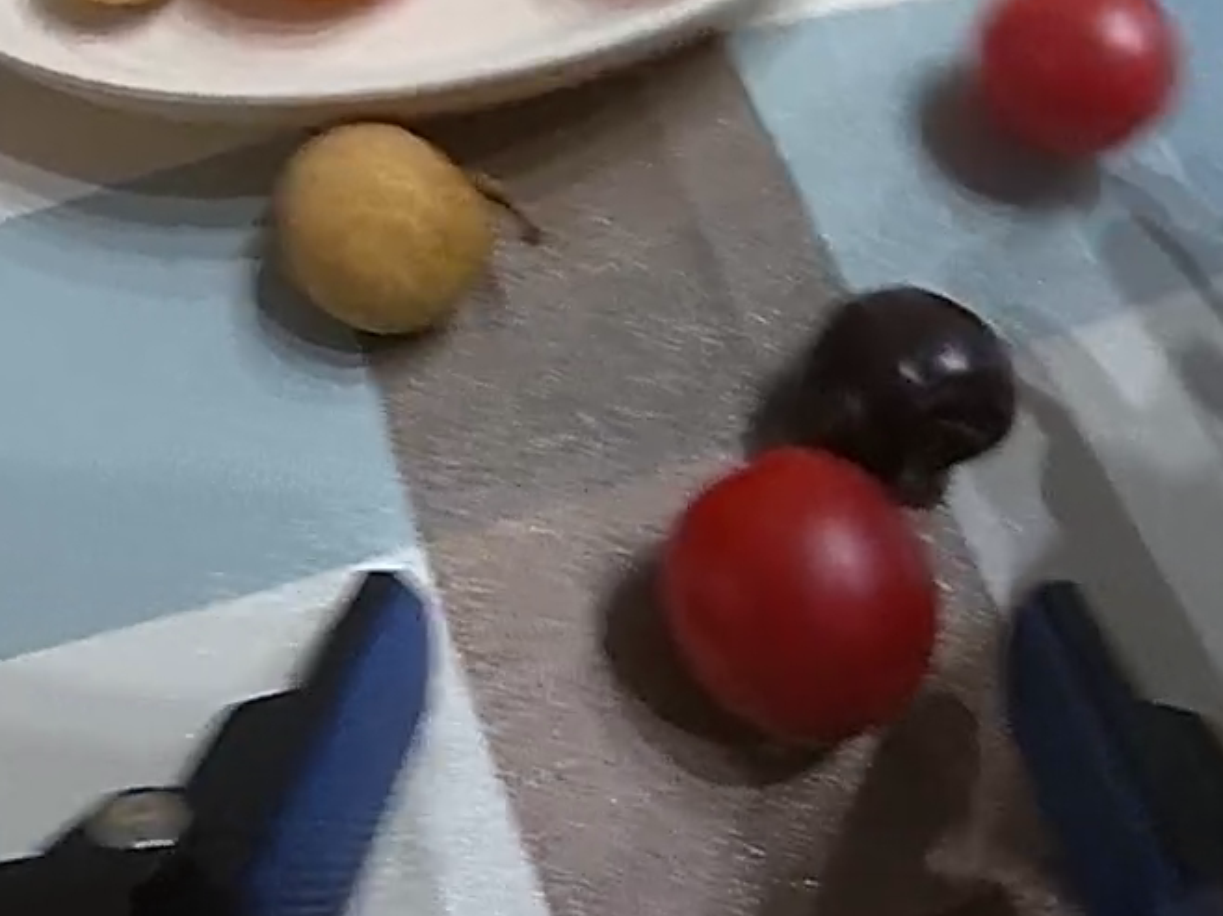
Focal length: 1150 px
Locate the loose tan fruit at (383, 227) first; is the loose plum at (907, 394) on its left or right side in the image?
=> right
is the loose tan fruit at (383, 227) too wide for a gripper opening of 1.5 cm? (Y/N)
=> Y
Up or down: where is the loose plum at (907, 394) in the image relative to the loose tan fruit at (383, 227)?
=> down
